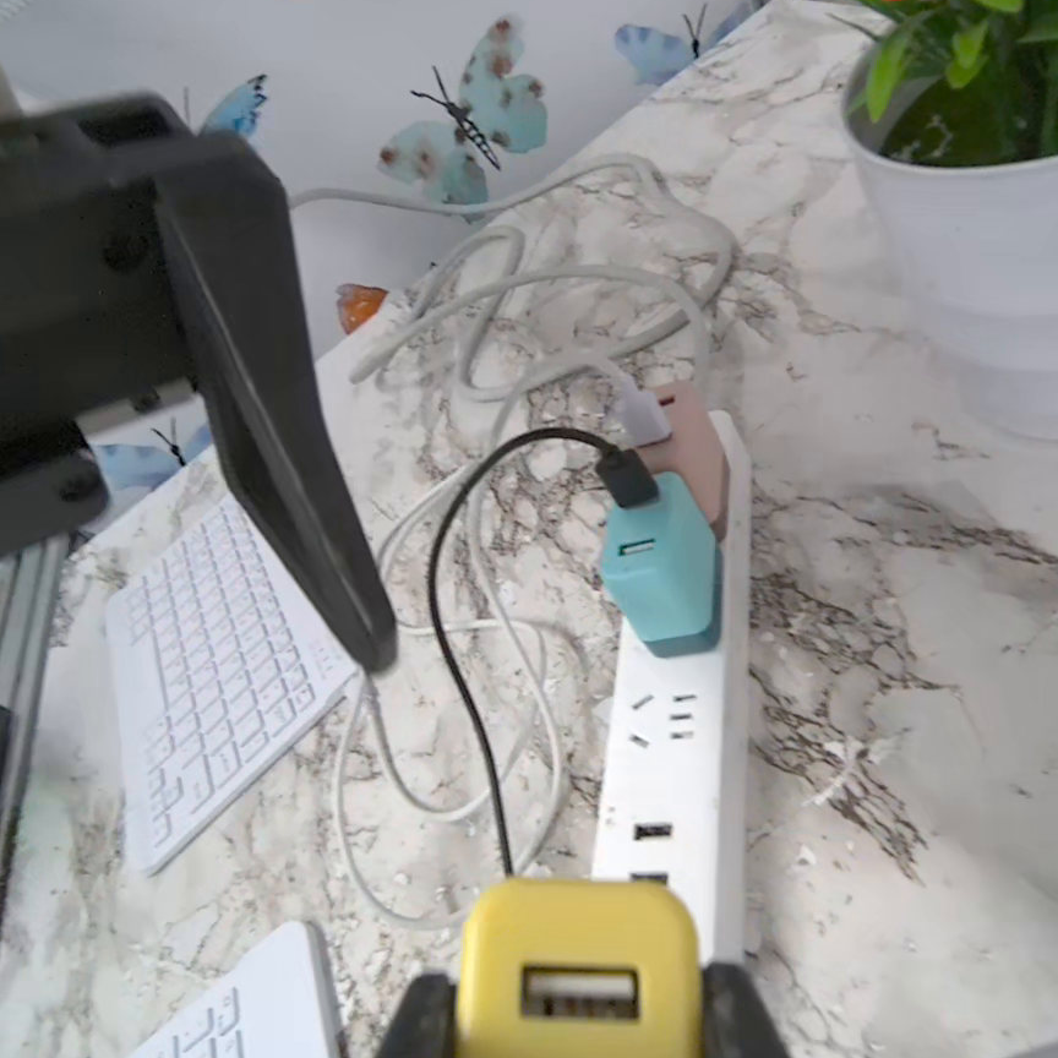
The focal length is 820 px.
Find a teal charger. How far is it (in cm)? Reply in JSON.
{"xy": [659, 562], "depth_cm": 25.7}
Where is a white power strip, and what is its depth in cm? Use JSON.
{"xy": [683, 699], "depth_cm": 27.4}
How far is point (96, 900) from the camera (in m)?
0.399
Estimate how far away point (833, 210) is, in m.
0.439
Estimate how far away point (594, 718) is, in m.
0.319
